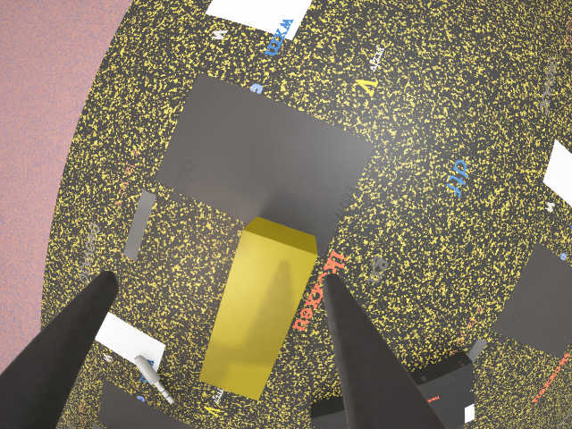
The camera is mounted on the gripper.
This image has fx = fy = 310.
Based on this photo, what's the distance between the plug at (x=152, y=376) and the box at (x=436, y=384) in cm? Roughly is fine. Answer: The straight-line distance between the plug at (x=152, y=376) and the box at (x=436, y=384) is 26 cm.
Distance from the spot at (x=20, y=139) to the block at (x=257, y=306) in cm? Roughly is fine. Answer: A straight line from the block at (x=257, y=306) to the spot at (x=20, y=139) would be 152 cm long.
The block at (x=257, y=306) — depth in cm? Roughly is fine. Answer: Measured from the camera, the block at (x=257, y=306) is 18 cm away.
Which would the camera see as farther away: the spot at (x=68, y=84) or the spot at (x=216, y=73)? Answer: Depth comparison of the spot at (x=68, y=84) and the spot at (x=216, y=73): the farther is the spot at (x=68, y=84).
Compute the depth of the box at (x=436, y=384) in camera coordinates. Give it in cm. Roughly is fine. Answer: The z-distance from the camera to the box at (x=436, y=384) is 22 cm.
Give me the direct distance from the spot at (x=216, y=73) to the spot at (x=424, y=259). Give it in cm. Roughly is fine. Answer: The 3D distance between the spot at (x=216, y=73) and the spot at (x=424, y=259) comes to 22 cm.
